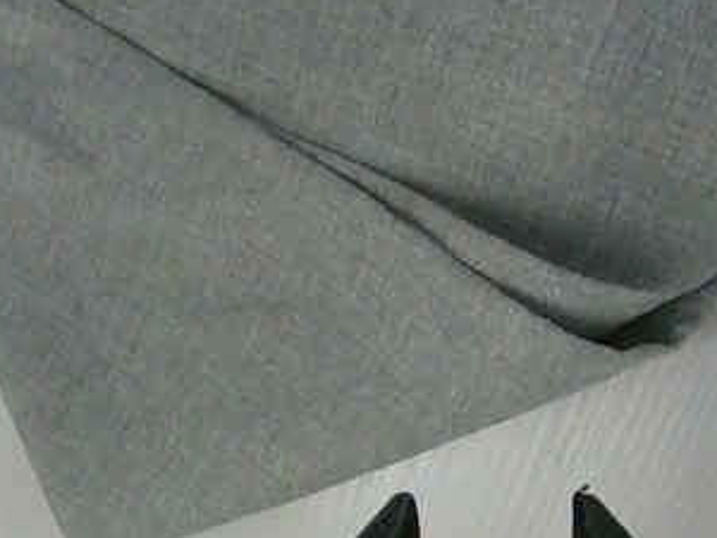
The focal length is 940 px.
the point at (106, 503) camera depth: 33.3 centimetres.
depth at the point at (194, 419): 31.3 centimetres.
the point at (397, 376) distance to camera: 27.6 centimetres.
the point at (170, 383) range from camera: 31.5 centimetres.
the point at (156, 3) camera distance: 29.8 centimetres.
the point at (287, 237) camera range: 28.7 centimetres.
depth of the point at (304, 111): 28.1 centimetres.
